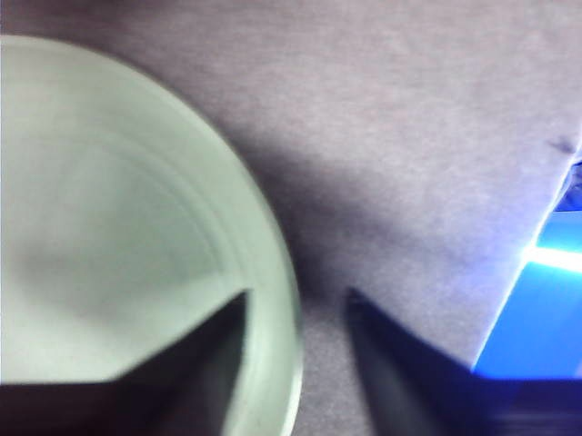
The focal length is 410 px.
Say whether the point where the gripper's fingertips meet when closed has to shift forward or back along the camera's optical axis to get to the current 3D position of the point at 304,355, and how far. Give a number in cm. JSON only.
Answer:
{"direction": "forward", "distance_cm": 2.8}

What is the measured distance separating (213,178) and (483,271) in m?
0.105

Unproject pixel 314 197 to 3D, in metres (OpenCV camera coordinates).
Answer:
(0.006, -0.008, 0.156)

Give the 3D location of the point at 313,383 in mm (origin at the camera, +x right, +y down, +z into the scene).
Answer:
(6, 65, 162)

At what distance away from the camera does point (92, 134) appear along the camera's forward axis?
5.95 inches

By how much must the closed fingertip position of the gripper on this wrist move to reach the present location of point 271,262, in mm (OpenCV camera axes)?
(-9, -11, 16)

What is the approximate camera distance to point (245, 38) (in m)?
0.153

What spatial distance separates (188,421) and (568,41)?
0.556 ft

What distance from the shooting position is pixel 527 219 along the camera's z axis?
15.2 cm

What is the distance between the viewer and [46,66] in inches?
5.57

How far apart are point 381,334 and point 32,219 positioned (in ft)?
0.450

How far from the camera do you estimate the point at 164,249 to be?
0.512 ft

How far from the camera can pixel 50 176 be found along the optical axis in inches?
6.11

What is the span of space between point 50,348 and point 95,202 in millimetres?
61

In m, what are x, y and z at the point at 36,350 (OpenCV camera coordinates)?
(-0.102, 0.051, 0.162)

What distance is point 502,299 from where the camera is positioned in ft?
0.509

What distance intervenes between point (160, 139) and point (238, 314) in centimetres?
7.2

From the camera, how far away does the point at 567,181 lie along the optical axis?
151mm

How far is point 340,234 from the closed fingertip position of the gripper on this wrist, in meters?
0.036

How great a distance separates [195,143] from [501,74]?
112 mm

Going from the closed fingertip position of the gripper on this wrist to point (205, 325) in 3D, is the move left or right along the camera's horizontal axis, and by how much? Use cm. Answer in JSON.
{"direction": "left", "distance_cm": 2.3}

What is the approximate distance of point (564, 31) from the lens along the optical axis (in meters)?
0.146
